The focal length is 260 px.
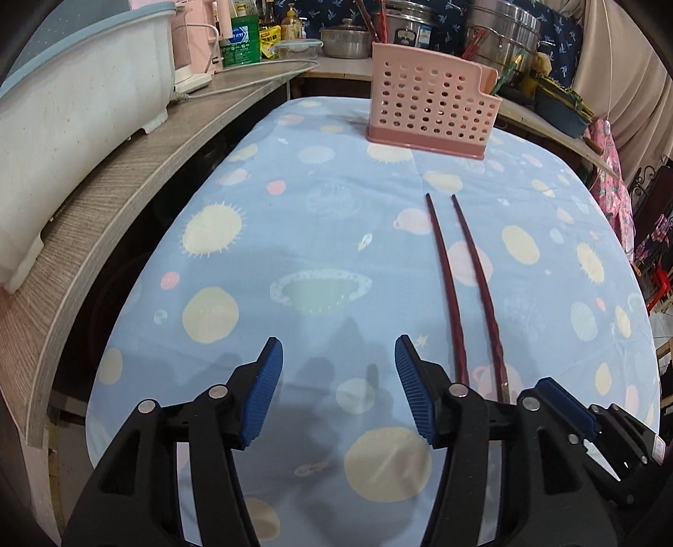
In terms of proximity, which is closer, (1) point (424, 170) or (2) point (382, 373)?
(2) point (382, 373)

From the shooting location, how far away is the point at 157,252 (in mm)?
211

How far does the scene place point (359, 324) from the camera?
0.178m

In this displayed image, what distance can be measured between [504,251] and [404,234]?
106 mm

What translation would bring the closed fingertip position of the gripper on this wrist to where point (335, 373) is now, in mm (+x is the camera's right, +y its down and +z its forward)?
(-1, 30, 27)

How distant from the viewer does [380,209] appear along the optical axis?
0.801 feet

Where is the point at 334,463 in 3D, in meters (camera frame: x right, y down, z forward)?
(-0.002, 0.114, 0.124)

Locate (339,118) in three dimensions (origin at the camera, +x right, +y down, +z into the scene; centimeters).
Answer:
(0.3, -25.8, 37.7)

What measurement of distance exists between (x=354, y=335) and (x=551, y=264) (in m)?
0.232

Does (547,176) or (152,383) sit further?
(547,176)

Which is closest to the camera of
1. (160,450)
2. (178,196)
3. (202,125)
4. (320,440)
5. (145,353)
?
(160,450)

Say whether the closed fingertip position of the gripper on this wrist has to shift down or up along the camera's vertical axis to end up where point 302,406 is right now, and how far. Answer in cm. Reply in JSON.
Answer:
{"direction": "down", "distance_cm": 4.8}

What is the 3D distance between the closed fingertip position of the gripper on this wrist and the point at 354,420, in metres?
0.058

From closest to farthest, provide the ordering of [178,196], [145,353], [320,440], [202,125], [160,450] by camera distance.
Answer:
[160,450] → [320,440] → [145,353] → [202,125] → [178,196]

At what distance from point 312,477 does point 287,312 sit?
0.115 metres

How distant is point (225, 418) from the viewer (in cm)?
6.5

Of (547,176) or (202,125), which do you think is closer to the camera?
(202,125)

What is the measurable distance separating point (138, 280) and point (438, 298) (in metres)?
0.268

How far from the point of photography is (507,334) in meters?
0.171

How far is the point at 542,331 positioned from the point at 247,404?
0.757 ft

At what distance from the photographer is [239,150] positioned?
0.314 m

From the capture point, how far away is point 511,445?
55 mm

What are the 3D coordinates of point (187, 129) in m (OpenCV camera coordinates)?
(-0.179, -0.171, 0.236)

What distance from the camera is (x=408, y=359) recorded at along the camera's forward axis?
0.331 ft

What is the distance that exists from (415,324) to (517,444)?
0.129m

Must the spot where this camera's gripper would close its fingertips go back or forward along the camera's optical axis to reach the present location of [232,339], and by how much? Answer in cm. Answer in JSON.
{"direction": "forward", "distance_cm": 3.7}

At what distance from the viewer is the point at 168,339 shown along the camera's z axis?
16.3cm
